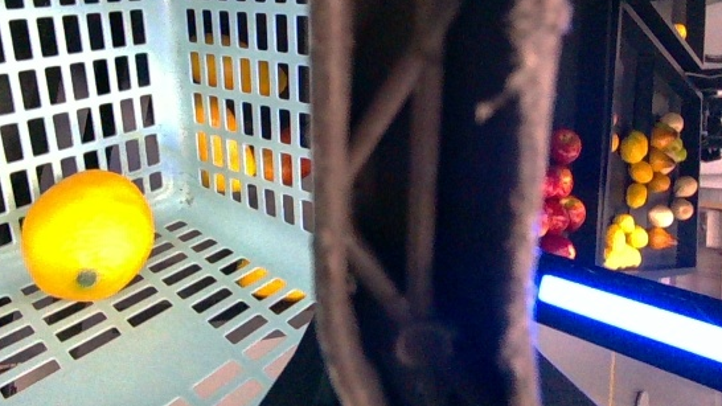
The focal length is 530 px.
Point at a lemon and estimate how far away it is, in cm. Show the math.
Location: (87, 233)
Edges: (53, 185), (122, 288)
Size in the image = √((122 − 53)² + (288 − 185)²) = 124 px
Physical size ≈ 6.5 cm
Depth = focal length × physical size ÷ size in the image = 530 × 6.5 ÷ 124 = 27.8 cm
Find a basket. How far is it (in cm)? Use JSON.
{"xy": [78, 0], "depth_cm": 29.1}
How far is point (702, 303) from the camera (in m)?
0.328
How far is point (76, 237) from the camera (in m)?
0.260
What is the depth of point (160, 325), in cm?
26.7
